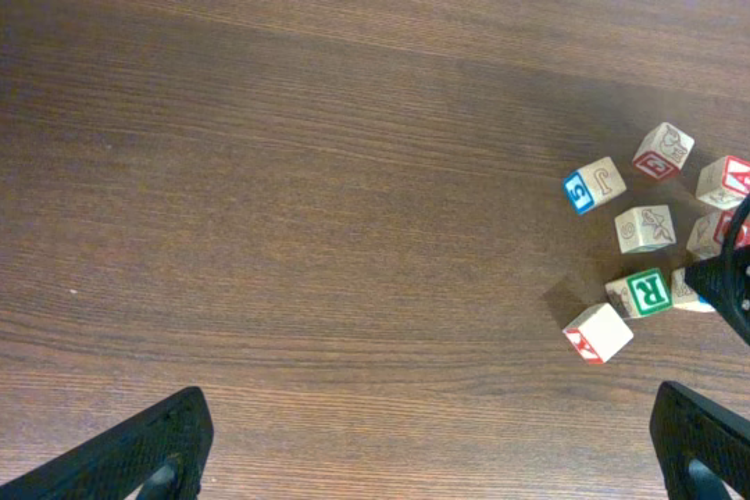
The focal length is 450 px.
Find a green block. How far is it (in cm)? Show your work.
Pixel: (647, 285)
Opposite edges: (642, 272), (657, 311)
Size in the image = √((657 - 642)² + (311 - 272)²) = 42 px
Physical size ≈ 3.0 cm
Depth = focal length · physical size / size in the image = 450 · 3.0 / 42 = 32.1 cm
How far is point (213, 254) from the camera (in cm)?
32.4
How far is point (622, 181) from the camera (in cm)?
38.2
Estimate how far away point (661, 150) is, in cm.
35.7
